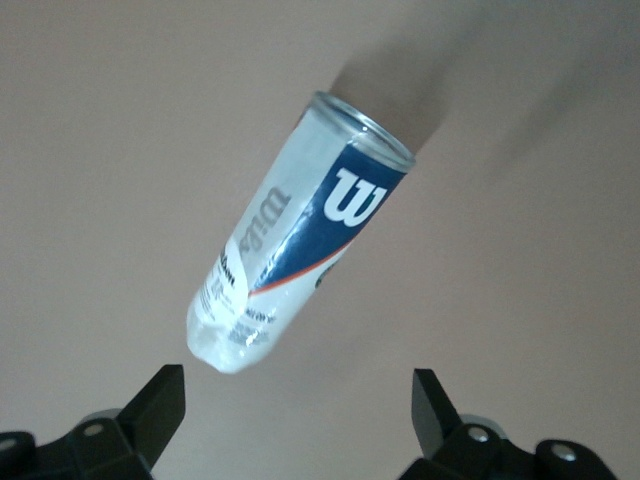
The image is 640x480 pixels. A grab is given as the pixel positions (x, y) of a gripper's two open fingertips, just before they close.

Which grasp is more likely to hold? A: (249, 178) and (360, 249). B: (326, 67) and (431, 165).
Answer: A

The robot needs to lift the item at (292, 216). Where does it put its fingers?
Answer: [[229, 213], [334, 284]]

